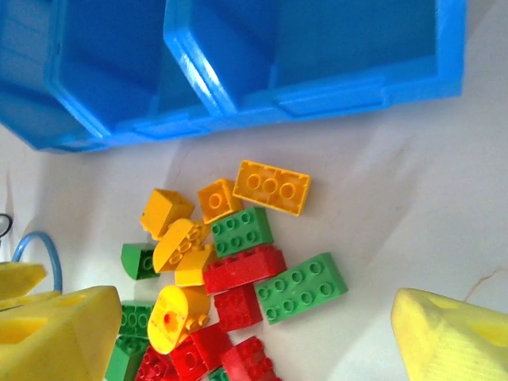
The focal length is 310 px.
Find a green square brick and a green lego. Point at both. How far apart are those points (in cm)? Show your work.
Green square brick: at (136, 313), depth ≈ 31.8 cm
Green lego: at (136, 254), depth ≈ 31.0 cm
Gap across the image ≈ 6.2 cm
Depth gap = 31.8 - 31.0 = 0.8 cm
Straight-line distance = √(gap across the image² + depth gap²) = √(6.2² + 0.8²) = 6.3 cm
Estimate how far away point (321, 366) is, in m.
0.23
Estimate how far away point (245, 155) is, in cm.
29.2
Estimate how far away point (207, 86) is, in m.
0.22
